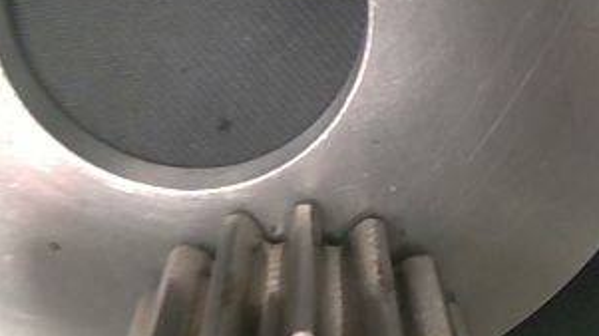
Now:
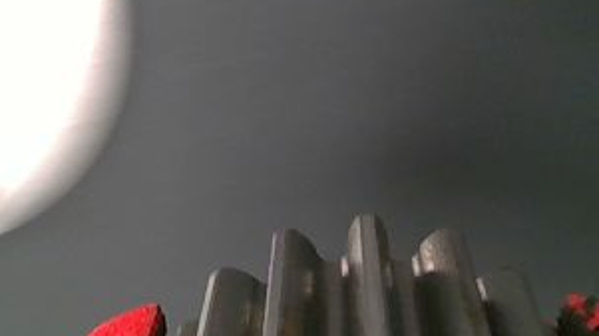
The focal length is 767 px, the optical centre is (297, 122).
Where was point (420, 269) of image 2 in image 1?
on the gripper
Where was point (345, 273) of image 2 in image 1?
on the gripper
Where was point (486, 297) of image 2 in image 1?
on the gripper
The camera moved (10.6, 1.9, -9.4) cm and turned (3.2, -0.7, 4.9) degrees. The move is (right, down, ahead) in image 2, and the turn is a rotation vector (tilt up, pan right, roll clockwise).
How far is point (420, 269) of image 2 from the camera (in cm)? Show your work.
Match in image 1: it moves with the camera, so can't triangulate
Estimated depth ≈ 9.0 cm
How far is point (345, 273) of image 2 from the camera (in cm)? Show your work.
Match in image 1: it moves with the camera, so can't triangulate
Estimated depth ≈ 8.9 cm
